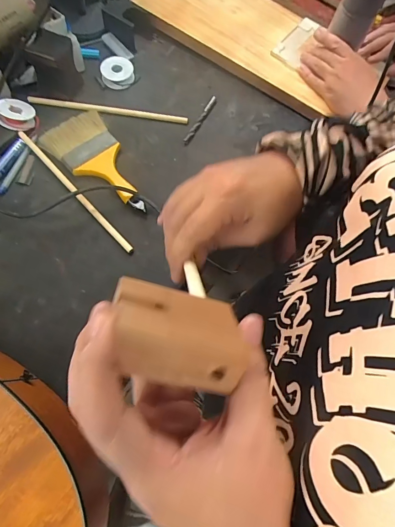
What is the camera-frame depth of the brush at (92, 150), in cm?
60.3
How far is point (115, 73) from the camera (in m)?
0.67
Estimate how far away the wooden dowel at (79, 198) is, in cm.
58.3
